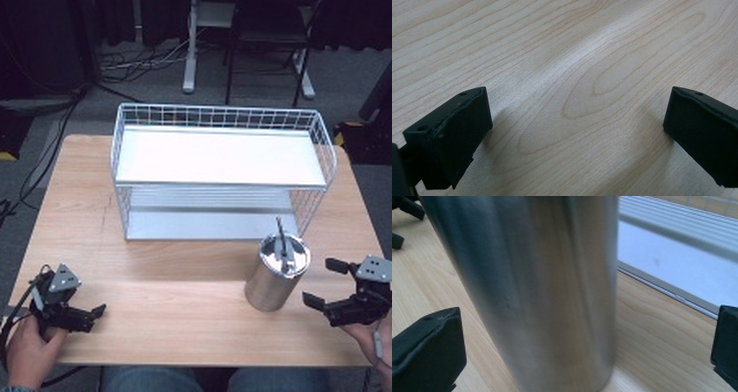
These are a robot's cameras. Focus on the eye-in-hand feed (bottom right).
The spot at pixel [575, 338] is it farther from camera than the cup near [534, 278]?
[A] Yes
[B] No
A

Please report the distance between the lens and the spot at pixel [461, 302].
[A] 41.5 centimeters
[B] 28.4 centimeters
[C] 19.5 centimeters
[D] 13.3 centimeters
B

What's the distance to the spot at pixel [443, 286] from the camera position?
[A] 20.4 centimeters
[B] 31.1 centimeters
B

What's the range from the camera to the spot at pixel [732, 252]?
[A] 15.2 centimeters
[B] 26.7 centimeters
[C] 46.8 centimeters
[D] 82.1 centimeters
B

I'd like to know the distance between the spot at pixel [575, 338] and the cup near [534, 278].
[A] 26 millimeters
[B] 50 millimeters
B

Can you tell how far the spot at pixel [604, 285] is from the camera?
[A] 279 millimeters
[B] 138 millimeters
B

